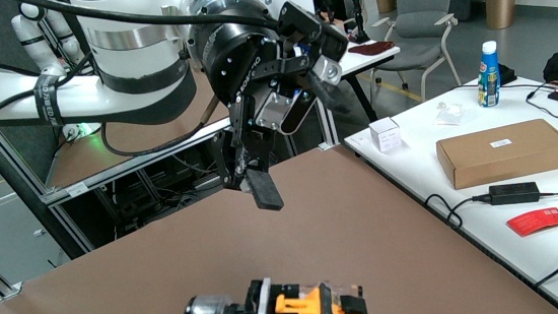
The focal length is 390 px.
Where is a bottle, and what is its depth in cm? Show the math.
Position in the image: (488, 74)
Endpoints: (489, 41), (489, 107)
Size in pixels = 107 - 41 = 66 px
Real size ~ 21.3 cm
Distance from the camera = focal length * real size / size in pixels = 390 * 21.3 / 66 = 125.9 cm
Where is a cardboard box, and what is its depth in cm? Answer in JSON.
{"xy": [504, 151], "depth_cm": 100.5}
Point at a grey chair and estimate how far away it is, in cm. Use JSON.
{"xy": [426, 17], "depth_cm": 283.9}
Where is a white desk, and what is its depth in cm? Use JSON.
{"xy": [548, 196], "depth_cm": 93.3}
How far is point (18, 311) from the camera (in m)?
1.123
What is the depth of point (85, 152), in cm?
196.6
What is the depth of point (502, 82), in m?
1.423
